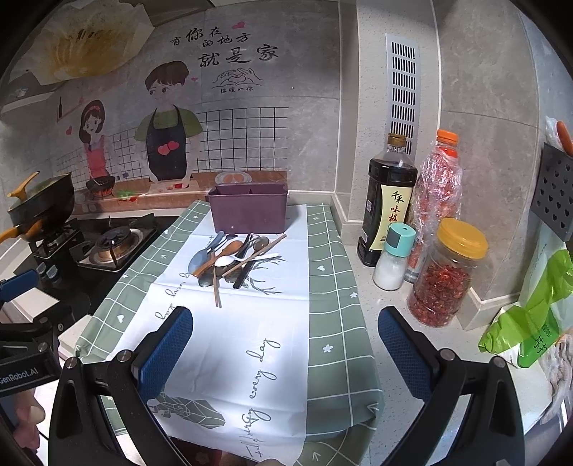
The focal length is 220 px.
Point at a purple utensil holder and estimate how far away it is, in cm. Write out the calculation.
Location: (241, 208)
Edges: (211, 209), (285, 207)
Size in the image = sqrt((285 - 211)^2 + (209 - 207)^2) = 74 px
Real size ≈ 18.0 cm
Depth = focal length * real size / size in the image = 220 * 18.0 / 74 = 53.5 cm
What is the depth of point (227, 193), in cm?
55.7
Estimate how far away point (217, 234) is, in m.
0.543
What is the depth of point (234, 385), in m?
0.221
